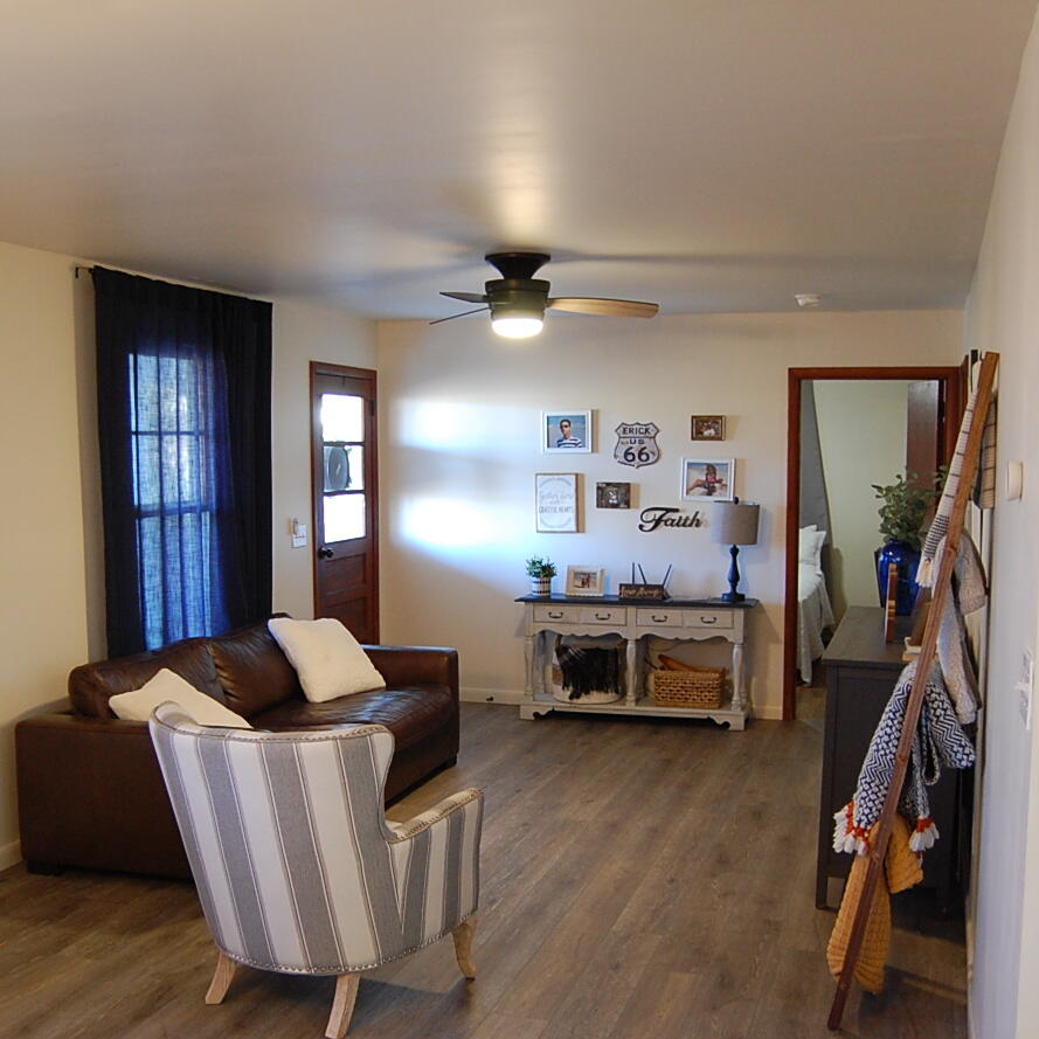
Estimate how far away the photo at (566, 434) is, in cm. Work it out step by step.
Edge pixels: (544, 431), (593, 431)
Real span ≈ 30.6 cm
Span in the image = 593 − 544 = 49 px
Focal length ≈ 1320 px
Distance = focal length × real span ÷ span in the image = 1320 × 30.6 ÷ 49 = 824.3 cm
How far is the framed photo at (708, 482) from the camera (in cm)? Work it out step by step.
Edge pixels: (681, 480), (735, 480)
Real span ≈ 32.5 cm
Span in the image = 735 − 681 = 54 px
Distance = focal length × real span ÷ span in the image = 1320 × 32.5 ÷ 54 = 794.4 cm
